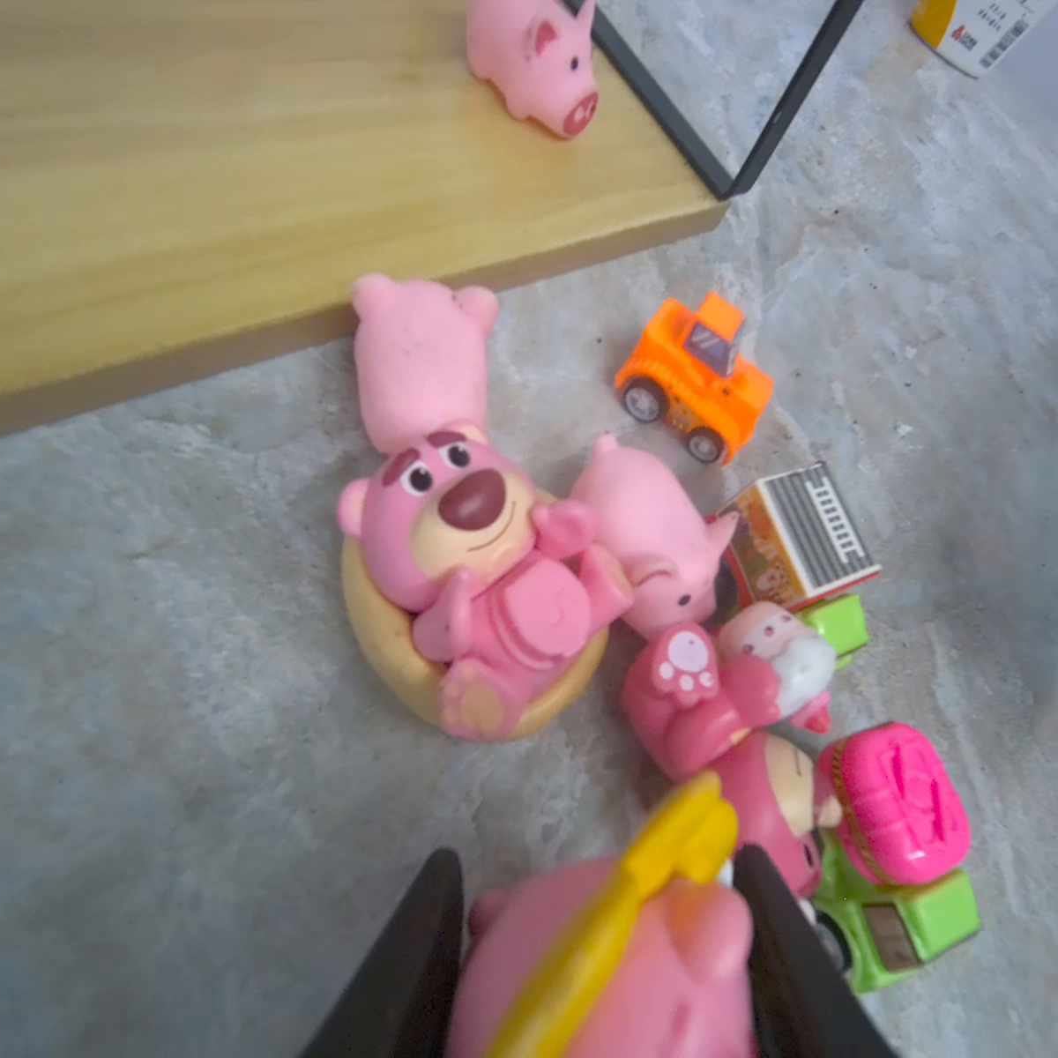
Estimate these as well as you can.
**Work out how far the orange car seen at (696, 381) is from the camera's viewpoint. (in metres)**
0.169

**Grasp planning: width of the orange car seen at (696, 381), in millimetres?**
40

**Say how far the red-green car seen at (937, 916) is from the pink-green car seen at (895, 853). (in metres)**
0.016

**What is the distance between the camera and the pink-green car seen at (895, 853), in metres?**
0.120

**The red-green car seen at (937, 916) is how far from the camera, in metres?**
0.122

